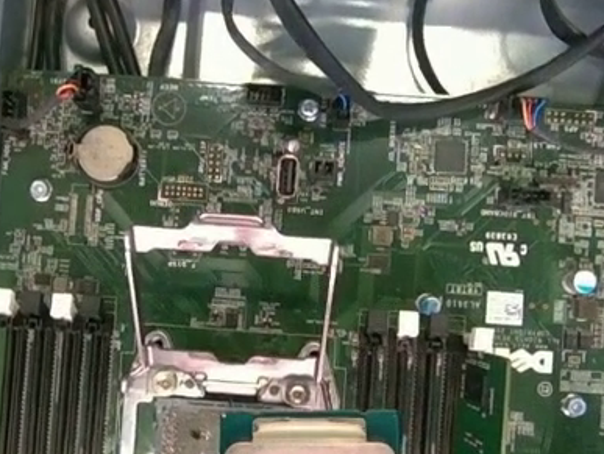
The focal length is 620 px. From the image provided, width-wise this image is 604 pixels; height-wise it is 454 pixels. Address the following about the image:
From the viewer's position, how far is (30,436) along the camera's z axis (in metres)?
0.210

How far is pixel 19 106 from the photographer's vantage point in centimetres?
21.5

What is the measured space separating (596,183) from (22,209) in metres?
0.206

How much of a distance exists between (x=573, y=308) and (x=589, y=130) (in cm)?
6.4

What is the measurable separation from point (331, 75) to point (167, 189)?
0.072 meters

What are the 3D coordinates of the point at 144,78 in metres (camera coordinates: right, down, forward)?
(-0.057, -0.054, 0.224)

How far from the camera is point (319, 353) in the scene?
0.215 m

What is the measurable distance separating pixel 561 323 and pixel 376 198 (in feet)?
0.258

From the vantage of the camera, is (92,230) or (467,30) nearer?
(92,230)

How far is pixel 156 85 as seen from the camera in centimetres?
22.4

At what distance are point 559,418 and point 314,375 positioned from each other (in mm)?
89

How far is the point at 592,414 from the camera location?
0.720ft

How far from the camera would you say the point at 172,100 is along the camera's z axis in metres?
0.224

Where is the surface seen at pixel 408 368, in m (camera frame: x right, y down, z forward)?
(0.037, 0.049, 0.215)

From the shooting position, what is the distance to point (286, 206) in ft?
0.729

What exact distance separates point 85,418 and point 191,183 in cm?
9.1

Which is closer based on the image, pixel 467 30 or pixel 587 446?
pixel 587 446

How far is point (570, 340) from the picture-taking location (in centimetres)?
22.1

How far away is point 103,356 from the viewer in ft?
0.698

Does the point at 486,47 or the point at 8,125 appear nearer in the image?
the point at 8,125

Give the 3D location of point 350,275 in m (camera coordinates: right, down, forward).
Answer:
(0.017, 0.017, 0.221)
